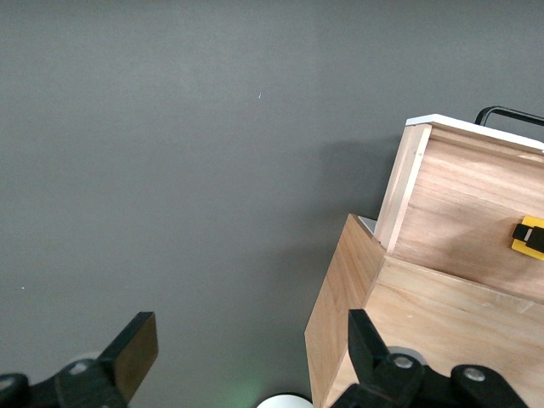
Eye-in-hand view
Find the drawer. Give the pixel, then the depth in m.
<463, 200>, 0.45 m
